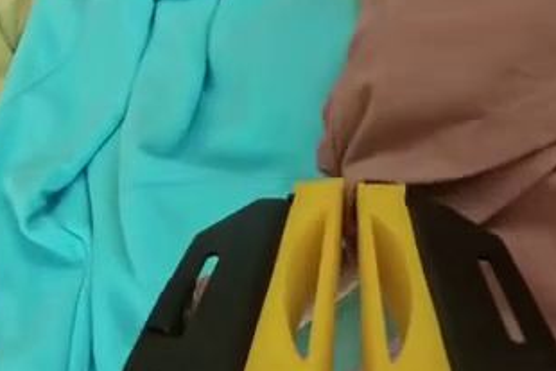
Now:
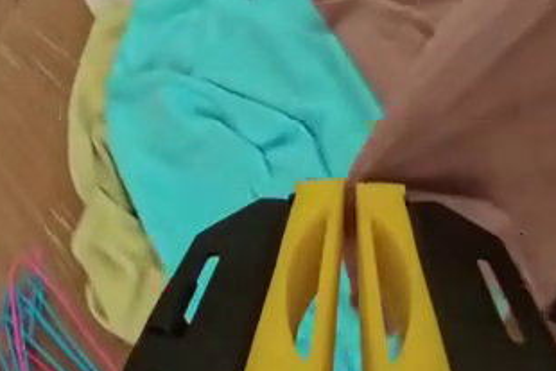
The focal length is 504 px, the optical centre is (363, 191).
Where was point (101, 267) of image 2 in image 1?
out of view
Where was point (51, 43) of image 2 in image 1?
out of view
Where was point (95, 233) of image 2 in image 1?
out of view
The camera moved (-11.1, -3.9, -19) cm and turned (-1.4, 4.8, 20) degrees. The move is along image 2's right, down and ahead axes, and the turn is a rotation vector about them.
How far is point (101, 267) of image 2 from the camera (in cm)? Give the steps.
Same point in image 1: out of view, so can't triangulate
Estimated depth ≈ 53.3 cm
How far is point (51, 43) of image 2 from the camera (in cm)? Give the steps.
Same point in image 1: out of view, so can't triangulate
Estimated depth ≈ 79.9 cm
